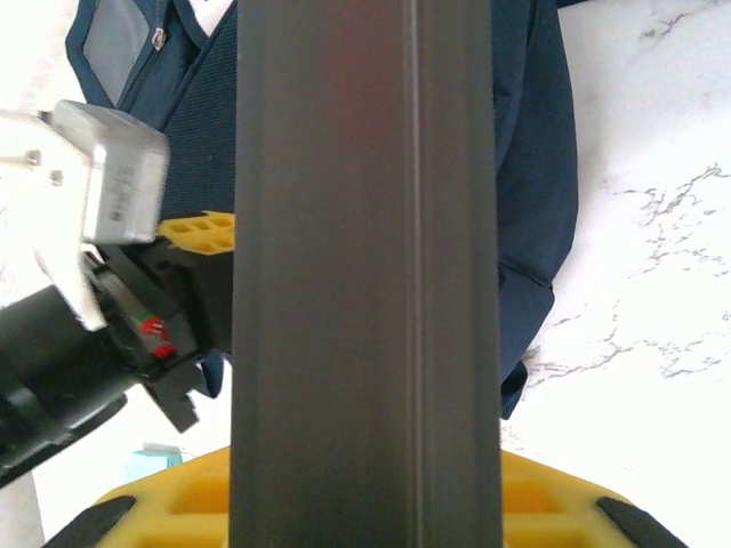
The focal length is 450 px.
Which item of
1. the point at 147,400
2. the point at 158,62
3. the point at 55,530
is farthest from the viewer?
the point at 55,530

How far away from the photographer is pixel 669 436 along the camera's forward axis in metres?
0.207

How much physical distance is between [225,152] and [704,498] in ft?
1.045

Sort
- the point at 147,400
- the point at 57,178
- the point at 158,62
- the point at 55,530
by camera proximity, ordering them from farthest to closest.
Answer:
the point at 55,530 > the point at 147,400 > the point at 158,62 > the point at 57,178

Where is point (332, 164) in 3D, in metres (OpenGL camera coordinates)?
(-0.005, 0.014, -0.058)

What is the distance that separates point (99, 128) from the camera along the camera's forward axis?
4.85 inches

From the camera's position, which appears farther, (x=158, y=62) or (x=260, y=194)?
(x=158, y=62)

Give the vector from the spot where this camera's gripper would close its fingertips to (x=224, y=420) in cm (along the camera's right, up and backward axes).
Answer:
(-13.0, -9.6, -30.6)

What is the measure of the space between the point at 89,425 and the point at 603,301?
0.752 feet

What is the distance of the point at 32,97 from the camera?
0.601 metres

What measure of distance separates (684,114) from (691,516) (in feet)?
0.603

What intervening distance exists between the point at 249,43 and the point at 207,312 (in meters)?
0.117

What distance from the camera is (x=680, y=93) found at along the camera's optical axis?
0.197 m

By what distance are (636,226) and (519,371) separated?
3.73 inches

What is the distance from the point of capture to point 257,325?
0.193ft

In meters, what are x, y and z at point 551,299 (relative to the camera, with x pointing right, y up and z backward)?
(0.094, -0.013, -0.227)

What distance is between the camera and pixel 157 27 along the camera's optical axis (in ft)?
1.069

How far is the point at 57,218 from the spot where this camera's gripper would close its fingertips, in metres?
0.119

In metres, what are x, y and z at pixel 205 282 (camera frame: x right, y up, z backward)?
(-0.060, -0.003, -0.164)

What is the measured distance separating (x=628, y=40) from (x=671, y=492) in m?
0.214

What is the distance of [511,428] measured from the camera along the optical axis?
0.825 ft

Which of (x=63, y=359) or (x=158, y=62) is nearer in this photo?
(x=63, y=359)

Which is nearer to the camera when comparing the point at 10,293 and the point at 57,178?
the point at 57,178

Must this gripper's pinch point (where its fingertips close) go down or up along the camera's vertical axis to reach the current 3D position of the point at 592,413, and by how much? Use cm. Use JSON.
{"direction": "down", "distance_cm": 3.6}

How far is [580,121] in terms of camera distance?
0.725 feet

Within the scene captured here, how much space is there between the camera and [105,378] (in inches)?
6.18

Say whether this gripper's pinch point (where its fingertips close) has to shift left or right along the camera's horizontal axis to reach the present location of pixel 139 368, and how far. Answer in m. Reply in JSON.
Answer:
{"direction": "left", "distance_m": 0.081}
